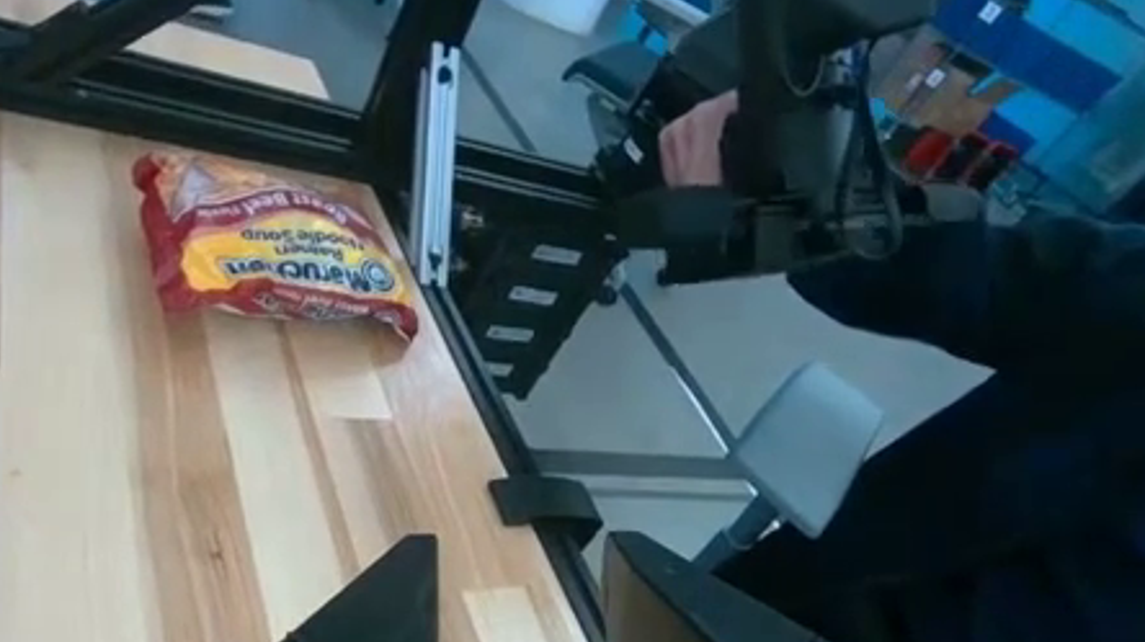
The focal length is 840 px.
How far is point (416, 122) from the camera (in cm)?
54.8
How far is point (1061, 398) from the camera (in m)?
0.65
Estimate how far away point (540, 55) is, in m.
3.60
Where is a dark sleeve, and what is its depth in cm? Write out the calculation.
Location: (1022, 292)
Endpoints: (1028, 220), (1038, 362)
Size in pixels = √((1038 - 1028)² + (362 - 220)²) = 142 px
True size ≈ 11.5 cm
Distance = focal length × true size / size in pixels = 840 × 11.5 / 142 = 68.0 cm
